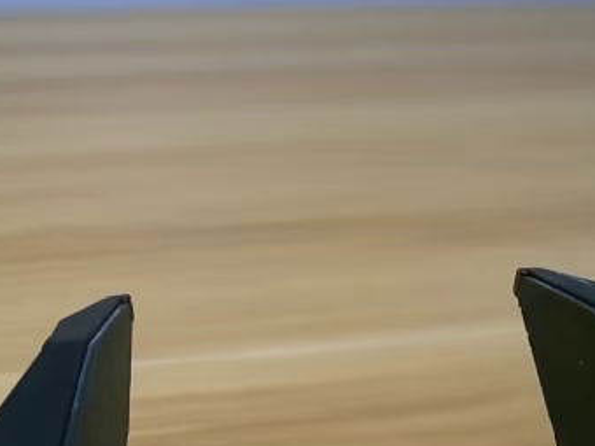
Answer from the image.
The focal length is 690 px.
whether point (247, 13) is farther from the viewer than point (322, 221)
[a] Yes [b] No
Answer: a
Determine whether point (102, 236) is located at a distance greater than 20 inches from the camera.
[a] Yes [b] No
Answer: b
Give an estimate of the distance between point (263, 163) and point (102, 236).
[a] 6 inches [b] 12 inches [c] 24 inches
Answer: a
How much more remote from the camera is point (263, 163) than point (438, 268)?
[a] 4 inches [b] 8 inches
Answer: a
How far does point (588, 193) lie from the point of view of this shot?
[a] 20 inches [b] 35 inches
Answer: a
